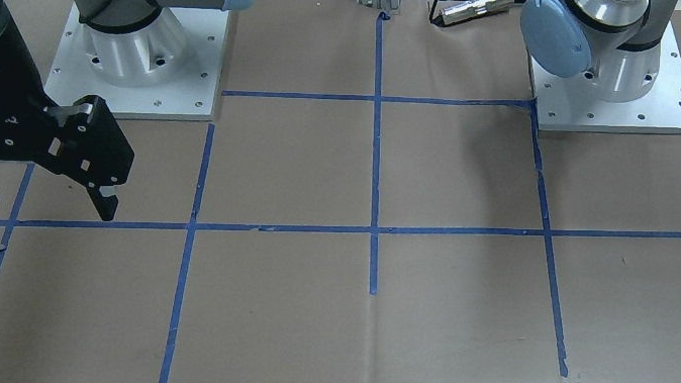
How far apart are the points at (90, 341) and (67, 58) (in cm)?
49.6
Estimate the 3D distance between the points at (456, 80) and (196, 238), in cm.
47.3
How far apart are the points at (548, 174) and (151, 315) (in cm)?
58.3
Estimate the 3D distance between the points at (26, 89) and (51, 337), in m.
0.516
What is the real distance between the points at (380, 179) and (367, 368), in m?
0.294
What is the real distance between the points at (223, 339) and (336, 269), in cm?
17.2
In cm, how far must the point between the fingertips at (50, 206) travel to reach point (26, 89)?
12.8
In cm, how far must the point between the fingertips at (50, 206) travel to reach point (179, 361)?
35.6
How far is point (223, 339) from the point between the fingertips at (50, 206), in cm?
36.3
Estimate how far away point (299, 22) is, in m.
1.162
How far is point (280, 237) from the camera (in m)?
0.957
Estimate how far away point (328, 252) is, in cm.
94.7
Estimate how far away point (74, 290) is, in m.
0.907
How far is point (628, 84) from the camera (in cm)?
107.2
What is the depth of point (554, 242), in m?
0.977
